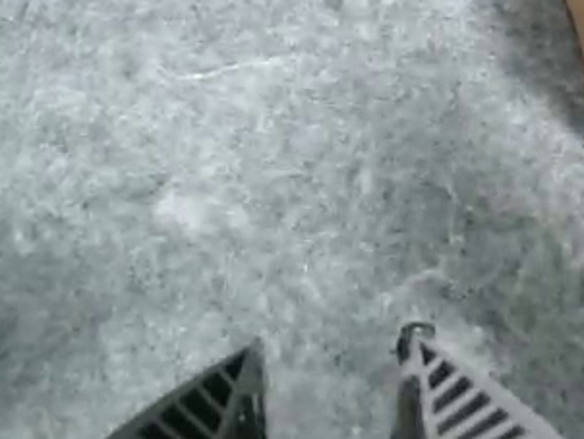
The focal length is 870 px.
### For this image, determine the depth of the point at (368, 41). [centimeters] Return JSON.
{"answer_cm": 23.6}

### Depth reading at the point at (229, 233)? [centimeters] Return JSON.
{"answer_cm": 20.3}

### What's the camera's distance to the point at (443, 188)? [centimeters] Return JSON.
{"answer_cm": 22.2}

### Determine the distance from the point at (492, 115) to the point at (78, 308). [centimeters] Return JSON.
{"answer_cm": 12.1}

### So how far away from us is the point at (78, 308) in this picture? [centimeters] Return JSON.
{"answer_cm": 18.7}

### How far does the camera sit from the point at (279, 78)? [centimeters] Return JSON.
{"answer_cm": 22.4}

